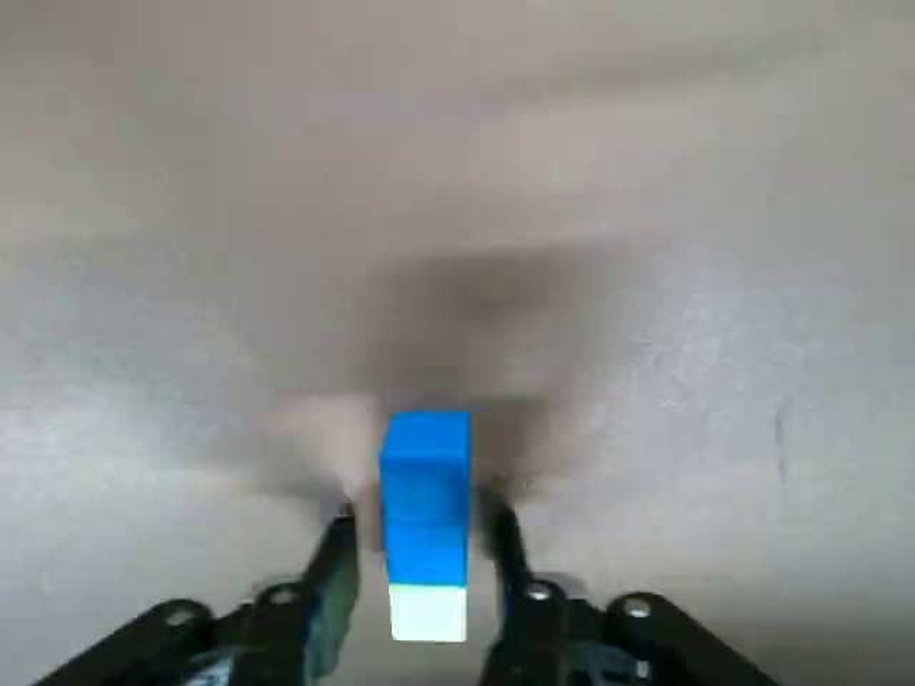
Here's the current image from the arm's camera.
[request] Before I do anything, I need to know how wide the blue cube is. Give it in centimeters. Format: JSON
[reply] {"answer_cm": 2.0}
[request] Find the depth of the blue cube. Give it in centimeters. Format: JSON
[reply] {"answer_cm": 12.1}
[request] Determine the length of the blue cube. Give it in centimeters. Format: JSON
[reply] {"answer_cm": 5.8}
